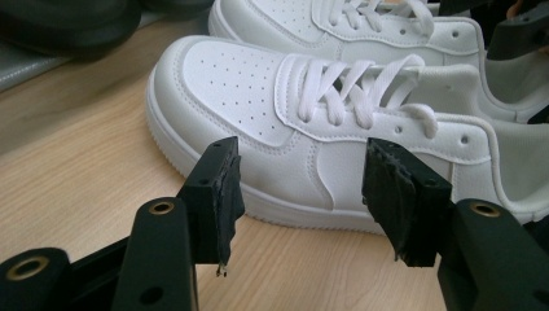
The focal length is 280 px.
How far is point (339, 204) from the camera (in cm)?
16.0
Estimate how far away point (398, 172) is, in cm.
8.4
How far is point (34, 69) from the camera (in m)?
0.178
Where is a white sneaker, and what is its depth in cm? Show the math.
Location: (231, 88)
Endpoints: (340, 228), (356, 64)
Span in the image = sqrt((356 - 340)^2 + (228 - 64)^2) = 165 px
Real span ≈ 9.8 cm
Depth = focal length * real span / span in the image = 280 * 9.8 / 165 = 16.6 cm
